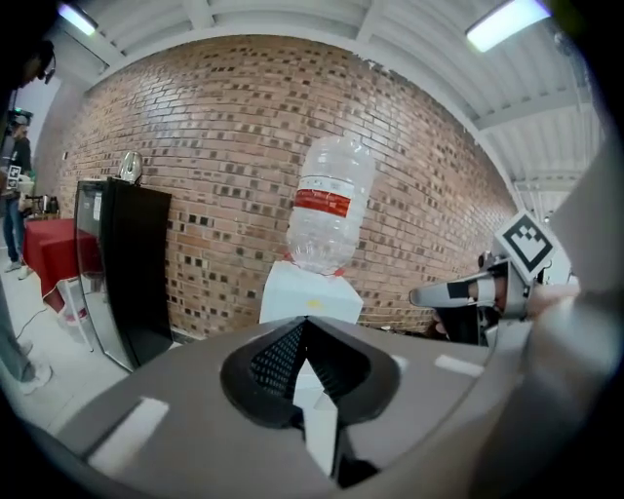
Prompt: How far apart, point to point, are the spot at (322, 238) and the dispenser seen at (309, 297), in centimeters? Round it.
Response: Best guess: 17 centimeters.

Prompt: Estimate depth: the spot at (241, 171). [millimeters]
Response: It's about 674 millimeters away.

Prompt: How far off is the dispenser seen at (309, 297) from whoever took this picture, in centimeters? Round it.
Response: The depth is 39 centimeters.

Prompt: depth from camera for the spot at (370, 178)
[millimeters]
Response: Its depth is about 437 millimeters.

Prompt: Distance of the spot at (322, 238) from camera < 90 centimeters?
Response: Yes

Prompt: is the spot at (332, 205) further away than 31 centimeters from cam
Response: Yes

